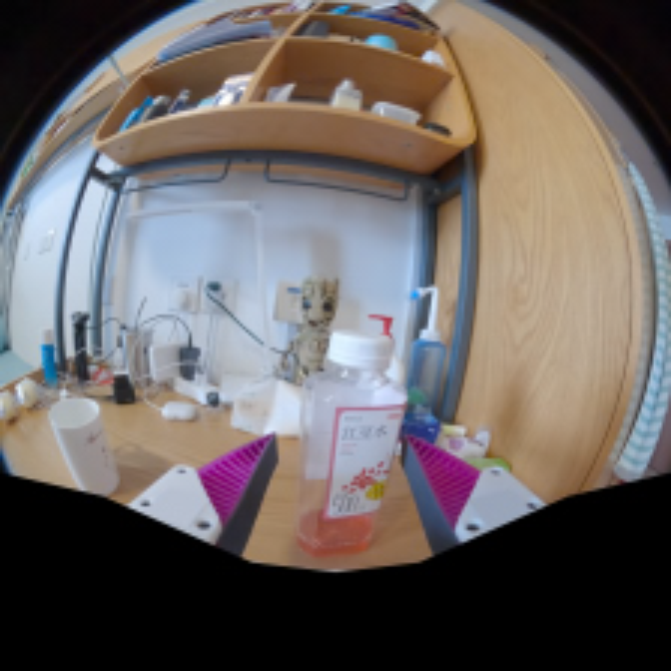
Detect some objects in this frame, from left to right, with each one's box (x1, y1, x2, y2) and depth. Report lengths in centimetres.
- black power adapter: [114, 374, 135, 404], 34.6 cm
- white computer mouse: [162, 401, 198, 422], 36.2 cm
- black power adapter: [180, 344, 201, 380], 46.1 cm
- Groot figurine: [291, 279, 338, 383], 46.5 cm
- clear plastic bottle: [297, 333, 407, 557], 14.5 cm
- blue bottle: [404, 288, 446, 443], 50.8 cm

